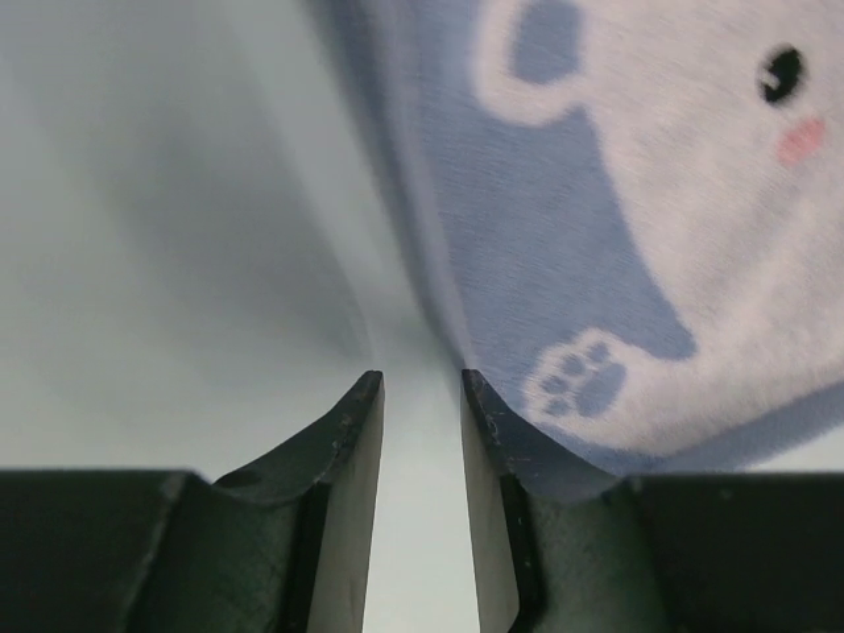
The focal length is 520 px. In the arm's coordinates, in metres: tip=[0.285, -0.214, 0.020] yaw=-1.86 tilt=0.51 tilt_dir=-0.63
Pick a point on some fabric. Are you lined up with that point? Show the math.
Fabric: pixel (616, 165)
Spot straight below the gripper: (414, 372)
Offset right in the picture ≈ 0.054 m
Offset up in the picture ≈ 0.058 m
Picture right, in the arm's axes = (cos(yaw), sin(yaw)) = (cos(-1.86), sin(-1.86)) = (-0.285, -0.958)
Picture up, in the arm's axes = (-sin(yaw), cos(yaw)) = (0.958, -0.285)
Move = offset right × picture right + offset up × picture up = 0.054 × (-0.285, -0.958) + 0.058 × (0.958, -0.285) = (0.040, -0.068) m
Goal = tip + move = (0.285, -0.214) + (0.040, -0.068) = (0.325, -0.282) m
Length of the move = √(0.040² + (-0.068)²) = 0.079 m
Lined up (within 0.02 m)? 0.079 ≥ 0.02, so no
